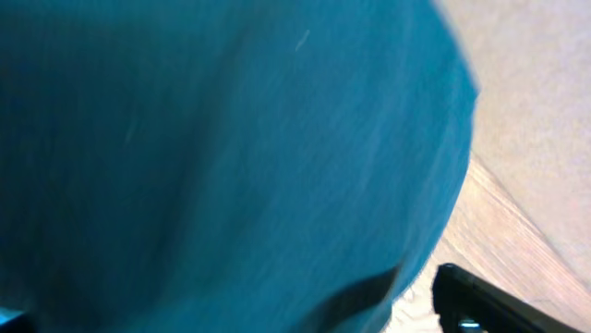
From the camera's point of view, is the surface at <491, 70> more than 20 centimeters away? Reply YES or NO.
YES

Pick the farther one: the surface at <561, 307> or the surface at <449, 275>.
surface at <561, 307>

distance the surface at <491, 70> and the surface at <449, 275>
Measure in centimeters. Leave out the unit.
36.9

Estimate the distance between the camera and the surface at <556, 53>. Measure in centimeters. Leave out the unit.
31.8

What's the spatial distance between the surface at <561, 307> and the surface at <556, 53> in centimeters? Leave out the unit.
45.5

If I drew a straight line from the surface at <490, 126> to the surface at <525, 257>, how long would it be in centimeters? Leave out the unit.
24.0

Estimate the camera's range to the surface at <478, 169>. Measure in centimeters. Leave out the unit.
46.9

